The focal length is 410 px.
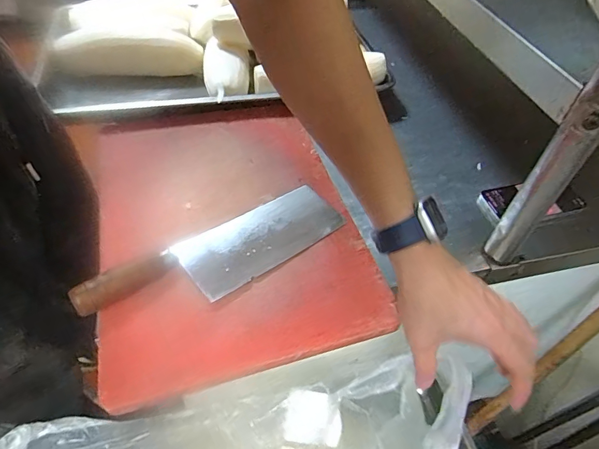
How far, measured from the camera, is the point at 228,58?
71.1 cm

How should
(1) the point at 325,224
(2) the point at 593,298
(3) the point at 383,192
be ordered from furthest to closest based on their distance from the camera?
(2) the point at 593,298 → (1) the point at 325,224 → (3) the point at 383,192

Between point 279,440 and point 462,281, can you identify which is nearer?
point 462,281

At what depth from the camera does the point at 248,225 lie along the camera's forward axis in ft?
1.67

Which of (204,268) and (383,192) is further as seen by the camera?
(204,268)

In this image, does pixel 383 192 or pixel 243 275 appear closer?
pixel 383 192

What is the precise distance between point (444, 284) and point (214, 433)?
28.3cm

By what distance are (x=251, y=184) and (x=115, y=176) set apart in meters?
0.18

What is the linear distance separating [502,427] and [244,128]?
0.90 meters

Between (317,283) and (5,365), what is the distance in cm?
40.8

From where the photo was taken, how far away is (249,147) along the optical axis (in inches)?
24.61

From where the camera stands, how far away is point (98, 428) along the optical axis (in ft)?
1.47

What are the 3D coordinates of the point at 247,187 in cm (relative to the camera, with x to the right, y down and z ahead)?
(-7.1, -5.1, 57.2)

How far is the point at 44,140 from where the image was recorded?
1.705 ft

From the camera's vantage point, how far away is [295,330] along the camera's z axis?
1.366ft

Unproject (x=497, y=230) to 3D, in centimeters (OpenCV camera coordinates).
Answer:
(24.6, 0.8, 50.1)

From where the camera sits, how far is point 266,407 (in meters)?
0.44

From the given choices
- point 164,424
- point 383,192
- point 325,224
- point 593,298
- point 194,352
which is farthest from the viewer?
point 593,298

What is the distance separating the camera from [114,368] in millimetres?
393

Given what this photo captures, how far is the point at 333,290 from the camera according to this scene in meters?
0.45

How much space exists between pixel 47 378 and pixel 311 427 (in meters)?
0.40

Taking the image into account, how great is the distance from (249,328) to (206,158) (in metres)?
0.29

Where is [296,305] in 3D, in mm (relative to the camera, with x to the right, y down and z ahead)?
(-2, 86, 437)
